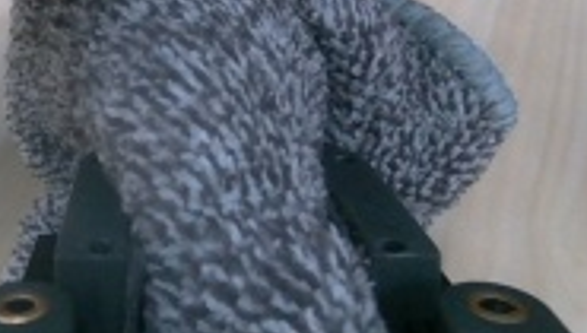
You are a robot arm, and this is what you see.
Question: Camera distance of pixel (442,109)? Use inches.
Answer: Looks like 4.1 inches.

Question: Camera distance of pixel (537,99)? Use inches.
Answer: Looks like 9.1 inches.

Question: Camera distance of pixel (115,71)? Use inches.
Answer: Looks like 3.1 inches.

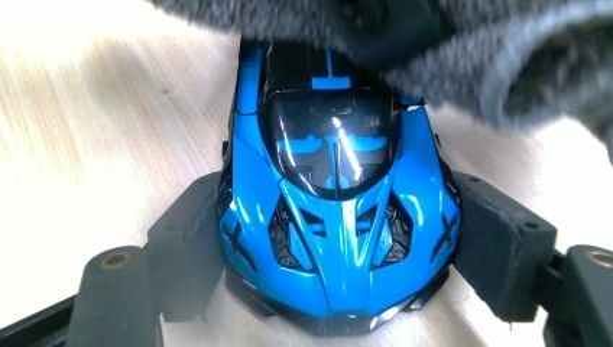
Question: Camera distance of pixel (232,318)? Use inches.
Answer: Looks like 3.6 inches.

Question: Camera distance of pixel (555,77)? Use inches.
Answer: Looks like 2.5 inches.

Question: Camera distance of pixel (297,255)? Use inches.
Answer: Looks like 2.8 inches.

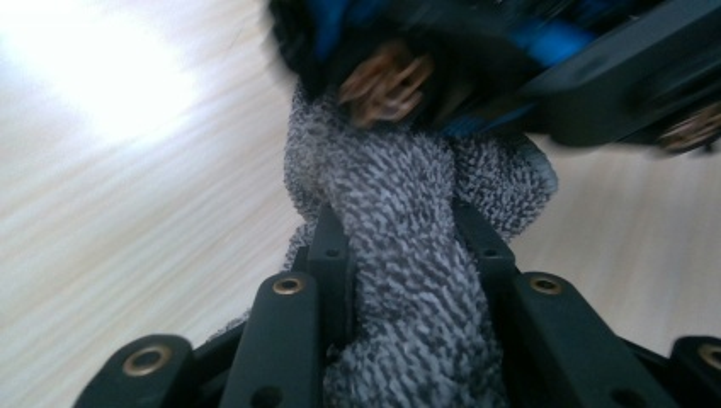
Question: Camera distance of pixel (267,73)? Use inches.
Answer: Looks like 9.5 inches.

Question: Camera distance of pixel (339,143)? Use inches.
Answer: Looks like 3.3 inches.

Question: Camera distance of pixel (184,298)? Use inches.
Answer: Looks like 6.0 inches.

